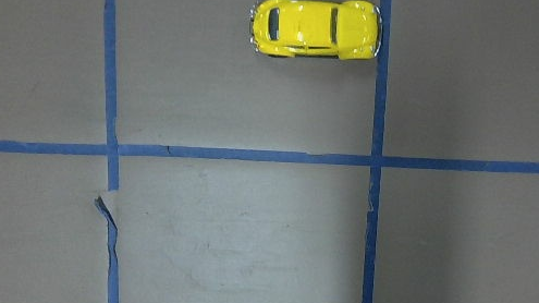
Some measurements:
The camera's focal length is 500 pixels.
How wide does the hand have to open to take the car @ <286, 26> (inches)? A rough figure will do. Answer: 2in
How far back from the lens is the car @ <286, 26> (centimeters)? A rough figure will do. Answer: 43cm
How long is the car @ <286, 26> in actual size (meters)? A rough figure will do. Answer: 0.11m
